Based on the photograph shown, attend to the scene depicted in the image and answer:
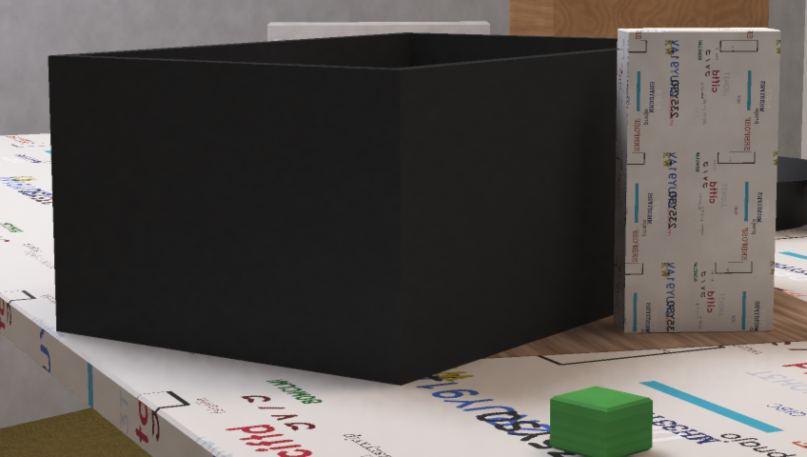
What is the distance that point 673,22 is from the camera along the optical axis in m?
3.357

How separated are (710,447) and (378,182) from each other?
23.6cm

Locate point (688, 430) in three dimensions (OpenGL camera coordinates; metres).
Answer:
(0.140, -0.099, -0.914)

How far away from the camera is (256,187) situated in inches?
41.29

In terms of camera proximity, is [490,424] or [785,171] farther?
[785,171]

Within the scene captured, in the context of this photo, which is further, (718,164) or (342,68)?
(718,164)

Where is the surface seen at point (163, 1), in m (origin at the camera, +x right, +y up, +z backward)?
(-0.529, 0.500, -4.112)

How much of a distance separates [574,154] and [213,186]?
0.227 meters

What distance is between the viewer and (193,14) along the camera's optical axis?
4.182 metres

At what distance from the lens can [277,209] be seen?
41.03 inches

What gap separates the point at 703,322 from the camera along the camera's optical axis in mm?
1144

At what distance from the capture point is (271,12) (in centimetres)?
436.1

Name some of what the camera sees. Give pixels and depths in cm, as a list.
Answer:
- block [600, 423]: 85.6 cm

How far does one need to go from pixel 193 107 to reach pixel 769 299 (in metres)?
0.370

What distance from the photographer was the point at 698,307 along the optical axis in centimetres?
114.2

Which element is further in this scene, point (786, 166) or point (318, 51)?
point (786, 166)

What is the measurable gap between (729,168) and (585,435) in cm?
31.8

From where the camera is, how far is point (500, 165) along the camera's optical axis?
3.520 feet
